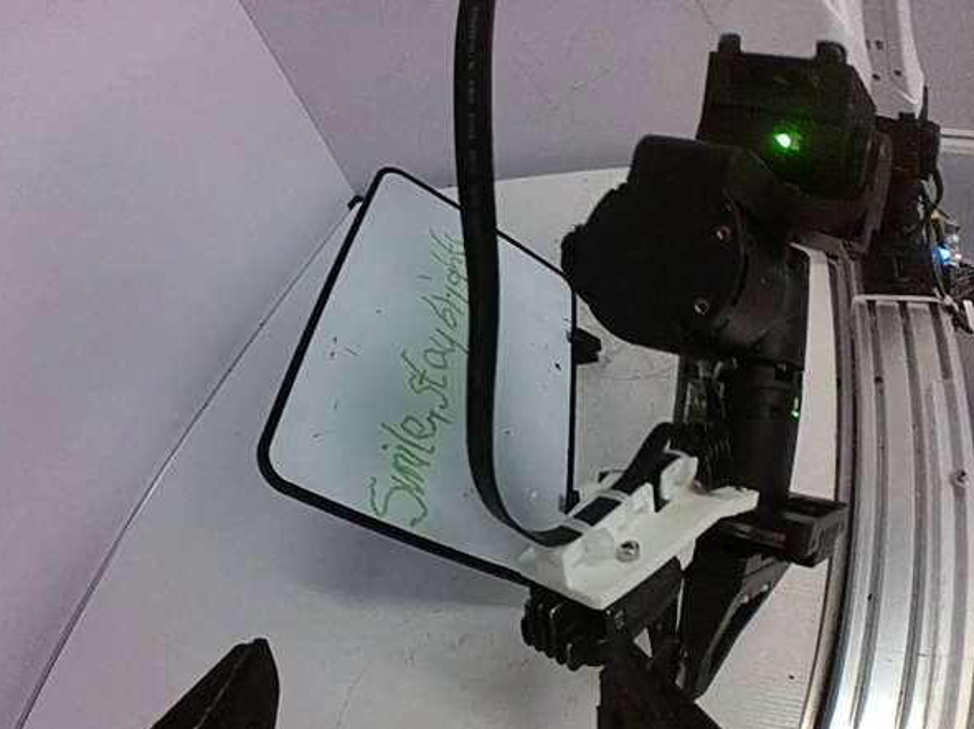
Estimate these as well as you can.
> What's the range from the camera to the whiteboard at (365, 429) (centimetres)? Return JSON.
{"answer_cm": 31.6}
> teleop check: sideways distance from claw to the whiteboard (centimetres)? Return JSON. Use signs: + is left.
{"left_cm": 4.4}
